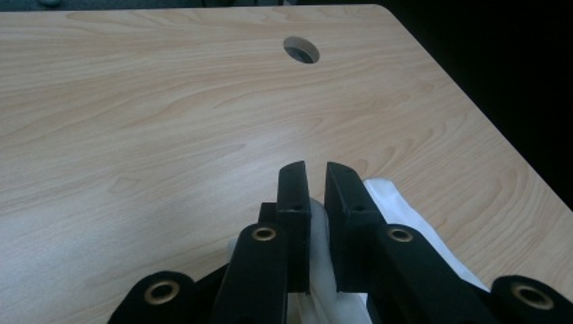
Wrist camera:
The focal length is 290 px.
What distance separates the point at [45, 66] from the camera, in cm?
That's 24 cm.
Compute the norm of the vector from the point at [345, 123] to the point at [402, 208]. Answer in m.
I get 0.11 m.
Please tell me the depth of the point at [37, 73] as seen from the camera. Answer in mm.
Depth: 235 mm.
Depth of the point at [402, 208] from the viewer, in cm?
About 28 cm from the camera.
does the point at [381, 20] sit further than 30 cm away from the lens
yes
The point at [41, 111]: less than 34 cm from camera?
yes
